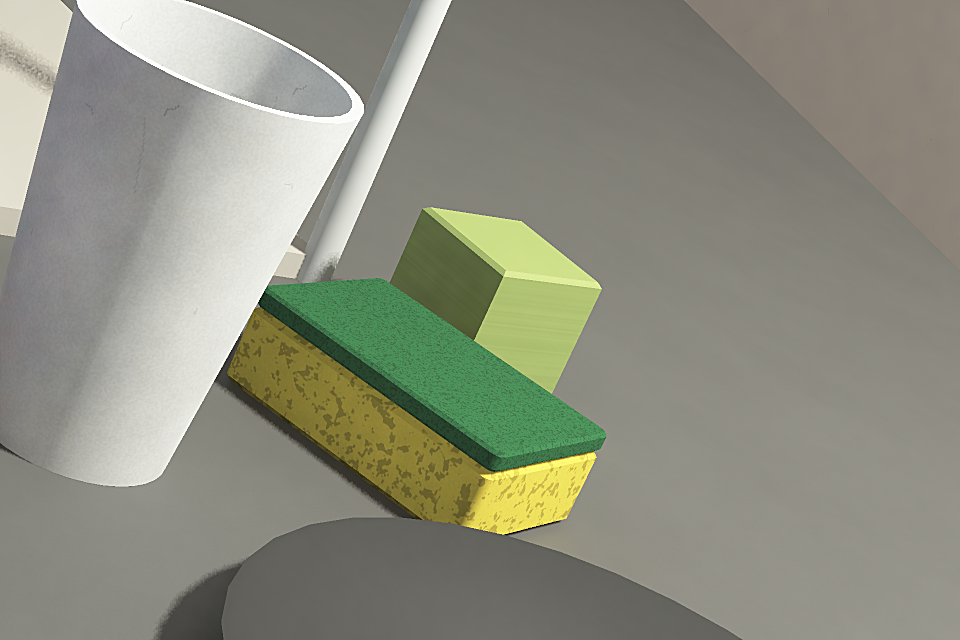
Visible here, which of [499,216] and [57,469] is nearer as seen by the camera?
[57,469]

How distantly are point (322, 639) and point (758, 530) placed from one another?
0.24 metres

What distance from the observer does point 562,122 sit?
1.08m

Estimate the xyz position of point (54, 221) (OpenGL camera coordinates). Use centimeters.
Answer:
(-9.8, 2.3, -51.4)

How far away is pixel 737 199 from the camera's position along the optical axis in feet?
3.56

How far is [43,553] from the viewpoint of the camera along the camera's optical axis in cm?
49.6

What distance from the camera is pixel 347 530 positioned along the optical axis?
1.752 feet

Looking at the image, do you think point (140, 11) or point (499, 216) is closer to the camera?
point (140, 11)

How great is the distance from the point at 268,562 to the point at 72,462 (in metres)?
0.06

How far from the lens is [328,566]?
0.52 meters

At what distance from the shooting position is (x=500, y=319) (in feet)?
2.24

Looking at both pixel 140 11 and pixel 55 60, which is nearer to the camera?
pixel 140 11

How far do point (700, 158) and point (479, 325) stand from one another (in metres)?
0.48

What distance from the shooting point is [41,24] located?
2.730 ft

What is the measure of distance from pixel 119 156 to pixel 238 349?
131 millimetres

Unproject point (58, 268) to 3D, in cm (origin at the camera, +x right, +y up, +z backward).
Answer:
(-9.8, 1.2, -51.5)

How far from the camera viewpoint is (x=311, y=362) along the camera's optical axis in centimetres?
60.9

